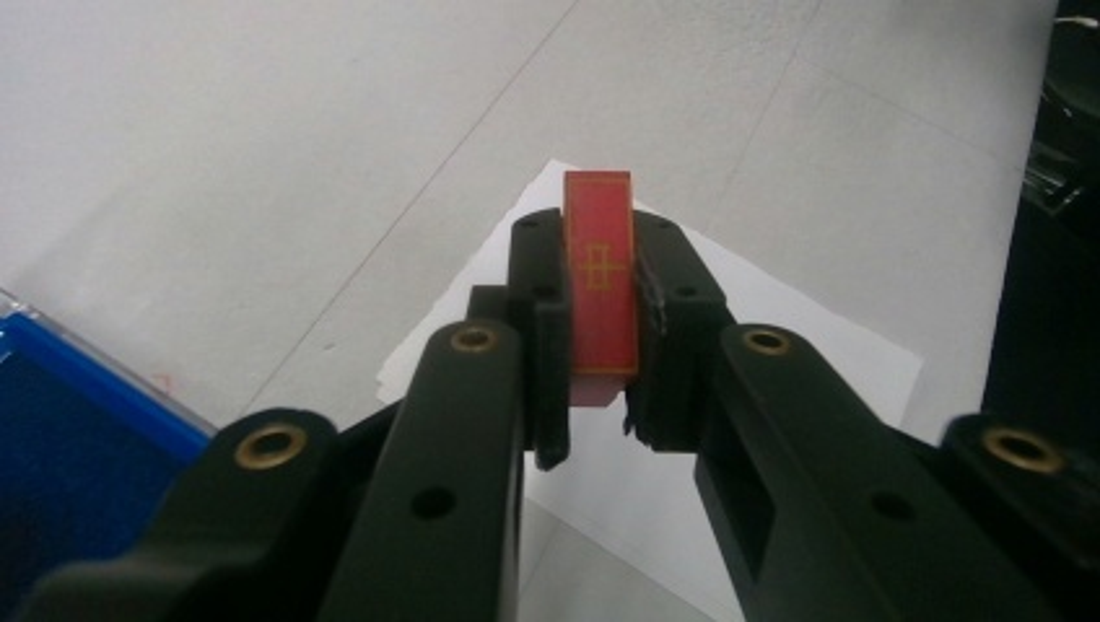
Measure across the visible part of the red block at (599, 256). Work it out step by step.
True span ~ 4.5 cm
Edge pixels: (596, 171), (606, 406)
Span in pixels = sqrt((606 - 596)**2 + (406 - 171)**2) = 235 px
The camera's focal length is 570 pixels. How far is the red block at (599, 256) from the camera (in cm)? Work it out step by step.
Depth = focal length * true span / span in pixels = 570 * 4.5 / 235 = 10.9 cm
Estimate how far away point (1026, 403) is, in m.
0.190
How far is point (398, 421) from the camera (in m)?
0.064
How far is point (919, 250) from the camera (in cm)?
21.1
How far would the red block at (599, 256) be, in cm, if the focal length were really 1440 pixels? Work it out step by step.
Depth = focal length * true span / span in pixels = 1440 * 4.5 / 235 = 27.6 cm
